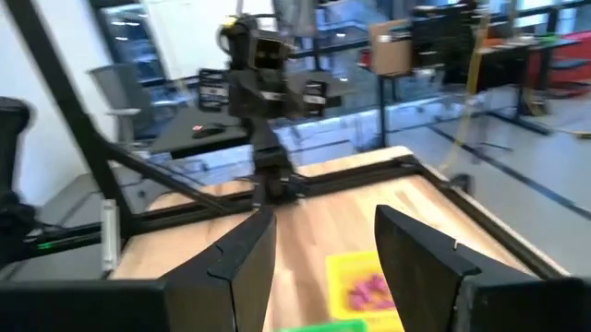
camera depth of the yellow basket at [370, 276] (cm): 47
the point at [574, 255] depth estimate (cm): 146
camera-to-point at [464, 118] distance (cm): 316
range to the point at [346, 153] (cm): 280
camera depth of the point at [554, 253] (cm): 149
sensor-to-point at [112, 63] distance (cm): 322
